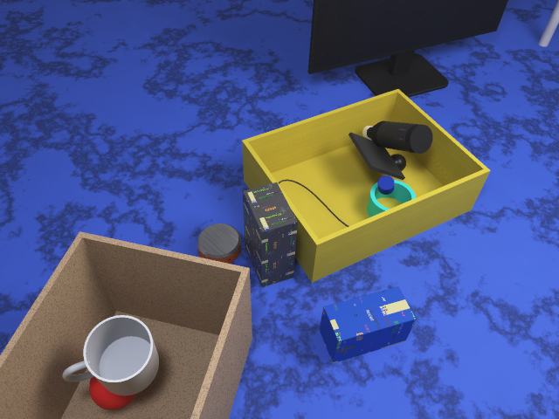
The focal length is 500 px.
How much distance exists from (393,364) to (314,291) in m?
0.191

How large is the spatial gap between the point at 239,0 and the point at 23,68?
71.1 cm

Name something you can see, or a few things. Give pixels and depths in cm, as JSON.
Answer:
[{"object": "monitor", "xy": [395, 37], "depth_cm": 125.9}, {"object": "cylinder", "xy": [386, 185], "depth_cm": 101.1}, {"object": "bottle", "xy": [400, 136], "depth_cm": 100.7}, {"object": "box", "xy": [269, 233], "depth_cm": 81.2}]

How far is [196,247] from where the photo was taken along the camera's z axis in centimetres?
98.7

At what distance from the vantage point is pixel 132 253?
0.724 metres

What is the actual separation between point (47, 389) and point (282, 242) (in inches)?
16.39

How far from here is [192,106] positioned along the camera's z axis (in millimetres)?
1277

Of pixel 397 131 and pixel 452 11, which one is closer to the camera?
pixel 397 131

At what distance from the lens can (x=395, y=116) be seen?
3.871 ft

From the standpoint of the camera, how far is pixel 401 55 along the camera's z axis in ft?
4.354

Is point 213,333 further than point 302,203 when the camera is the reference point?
No

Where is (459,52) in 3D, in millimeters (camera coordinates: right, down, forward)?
(536, -466, 1473)

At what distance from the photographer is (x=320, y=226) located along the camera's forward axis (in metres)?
1.026

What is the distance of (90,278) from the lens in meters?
0.771

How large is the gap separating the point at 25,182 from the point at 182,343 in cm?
54.3

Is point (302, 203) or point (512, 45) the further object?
point (512, 45)

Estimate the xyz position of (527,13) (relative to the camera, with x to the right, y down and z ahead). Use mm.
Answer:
(822, -648, 1637)

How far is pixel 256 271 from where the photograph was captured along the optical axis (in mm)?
938
